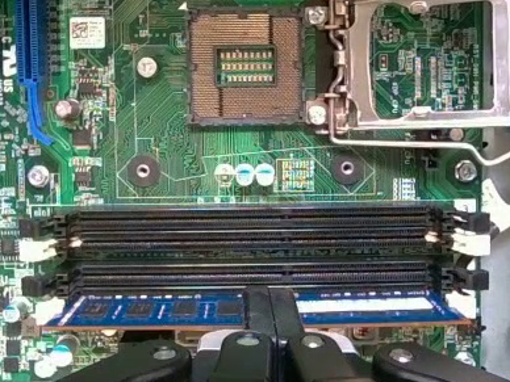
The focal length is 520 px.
To fit around the open processor socket located at (245,66), the fingers should spread 4.0 cm.
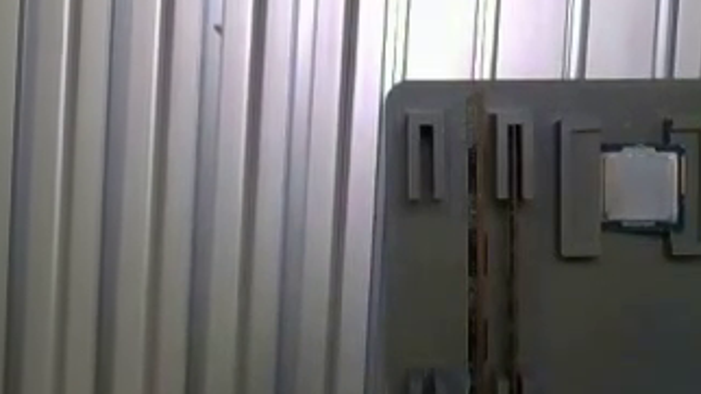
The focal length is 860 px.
To fit around the small square silver processor chip located at (641,188), the fingers should spread 3.1 cm.
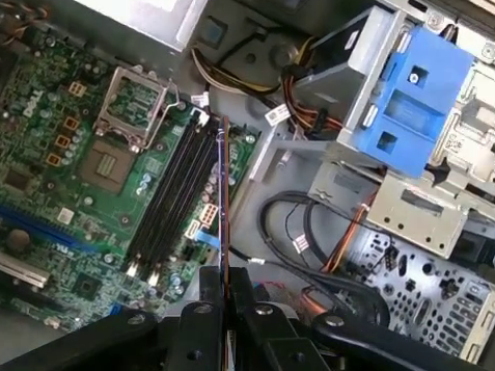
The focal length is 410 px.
To fit around the blue drive caddy located at (413,97), the fingers should spread 4.4 cm.
